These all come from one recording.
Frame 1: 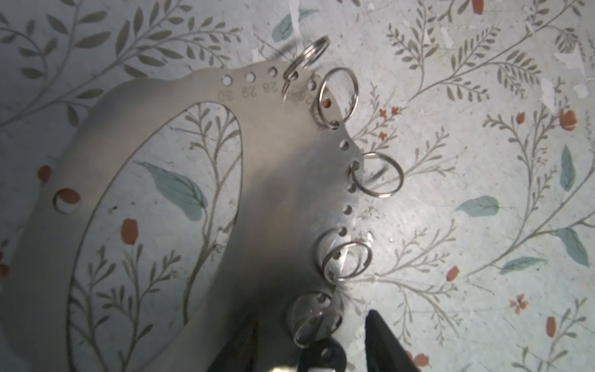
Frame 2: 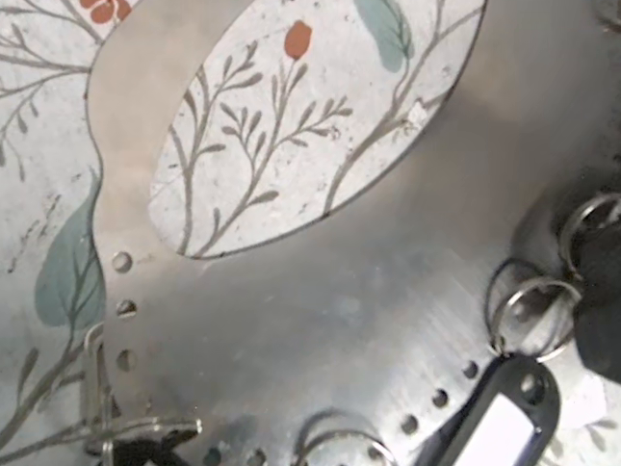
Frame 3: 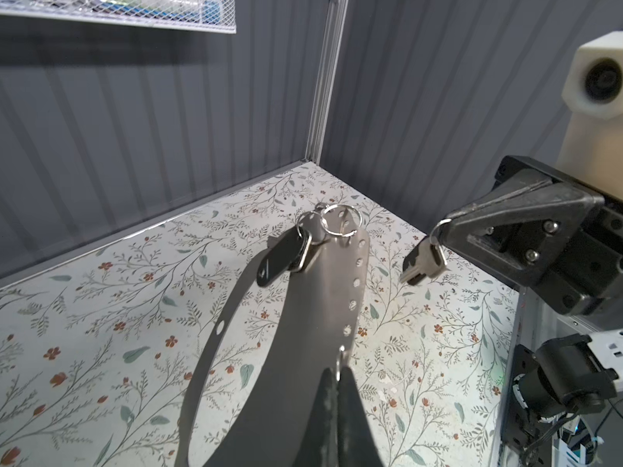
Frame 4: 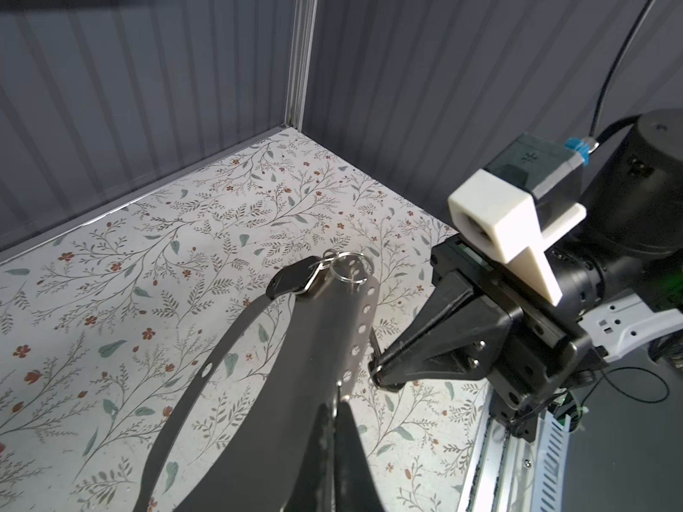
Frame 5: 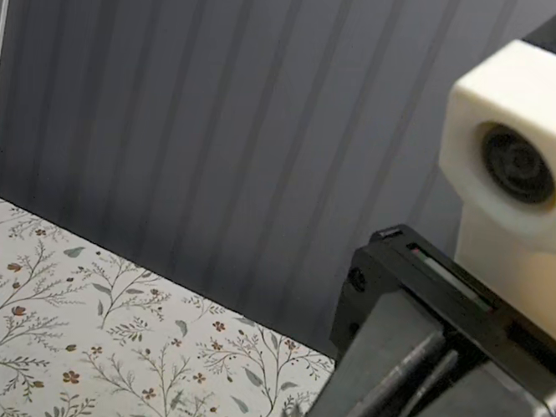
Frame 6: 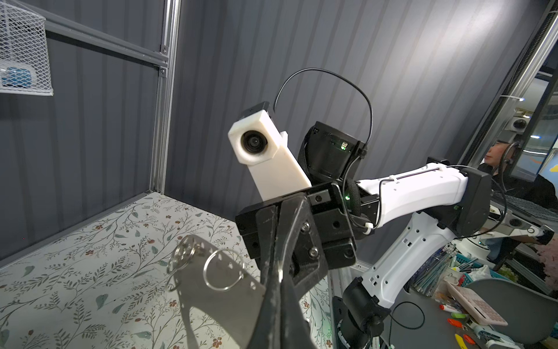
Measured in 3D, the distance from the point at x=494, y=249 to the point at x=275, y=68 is 133.8 centimetres.
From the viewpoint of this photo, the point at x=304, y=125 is 66.5 centimetres away.
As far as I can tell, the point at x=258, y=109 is 15.5 centimetres from the camera.
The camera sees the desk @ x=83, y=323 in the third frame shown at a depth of 42.8 centimetres.
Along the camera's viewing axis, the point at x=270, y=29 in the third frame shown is 59.2 centimetres out.
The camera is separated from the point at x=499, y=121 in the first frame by 12.1 centimetres.
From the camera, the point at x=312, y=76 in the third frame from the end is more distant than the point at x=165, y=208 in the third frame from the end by 23.6 centimetres.
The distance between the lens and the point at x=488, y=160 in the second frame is 17.1 centimetres.
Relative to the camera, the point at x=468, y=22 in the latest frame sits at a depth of 52.3 centimetres.
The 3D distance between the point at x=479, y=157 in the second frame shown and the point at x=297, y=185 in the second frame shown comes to 4.9 centimetres.
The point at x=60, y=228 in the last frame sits 52.0 centimetres from the camera.
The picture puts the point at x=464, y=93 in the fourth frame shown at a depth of 61.4 centimetres.
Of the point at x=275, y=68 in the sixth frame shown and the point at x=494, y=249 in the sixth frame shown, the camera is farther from the point at x=494, y=249 in the sixth frame shown.
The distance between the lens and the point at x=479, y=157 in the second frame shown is 17.0 centimetres.
